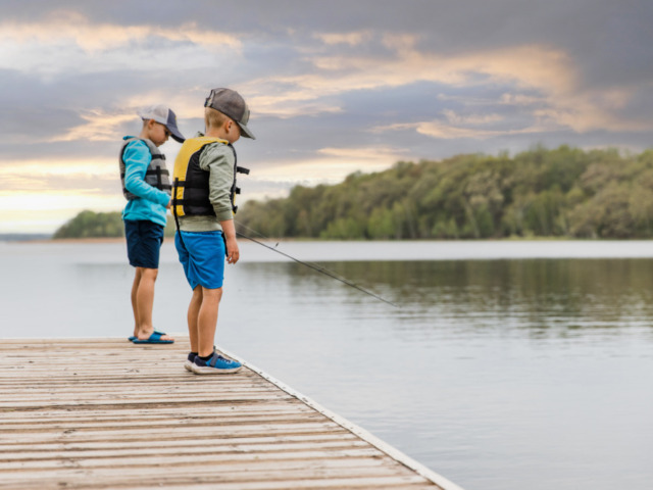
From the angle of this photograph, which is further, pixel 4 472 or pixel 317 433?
pixel 317 433

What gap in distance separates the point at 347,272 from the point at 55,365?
27.4 meters

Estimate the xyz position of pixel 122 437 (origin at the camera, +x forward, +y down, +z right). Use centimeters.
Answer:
(359, 85, -90)

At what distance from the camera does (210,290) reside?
495cm

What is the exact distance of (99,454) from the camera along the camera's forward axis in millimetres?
3314

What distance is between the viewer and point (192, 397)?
447 centimetres

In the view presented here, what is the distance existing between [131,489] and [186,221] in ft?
7.44

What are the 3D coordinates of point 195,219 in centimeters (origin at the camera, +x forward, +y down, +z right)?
(489, -15, -79)

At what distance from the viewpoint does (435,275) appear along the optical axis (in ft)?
103

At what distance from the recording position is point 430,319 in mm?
15629

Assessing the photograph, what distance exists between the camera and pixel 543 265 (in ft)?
128

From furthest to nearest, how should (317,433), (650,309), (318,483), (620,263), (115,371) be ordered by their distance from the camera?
(620,263)
(650,309)
(115,371)
(317,433)
(318,483)

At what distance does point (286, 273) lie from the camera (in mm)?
35753

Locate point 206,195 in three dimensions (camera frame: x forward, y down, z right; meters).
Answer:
(4.86, -0.30, -0.72)

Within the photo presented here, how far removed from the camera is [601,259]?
46983mm

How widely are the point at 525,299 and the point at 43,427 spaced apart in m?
17.2

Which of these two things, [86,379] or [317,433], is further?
[86,379]

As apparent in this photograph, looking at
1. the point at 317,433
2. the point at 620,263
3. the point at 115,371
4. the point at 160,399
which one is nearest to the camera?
the point at 317,433

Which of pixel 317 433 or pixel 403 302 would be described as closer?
pixel 317 433

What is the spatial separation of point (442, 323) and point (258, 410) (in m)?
11.0

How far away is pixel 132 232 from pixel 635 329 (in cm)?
1017

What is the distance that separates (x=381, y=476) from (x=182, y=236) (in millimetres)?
2344

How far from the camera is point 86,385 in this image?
4835mm
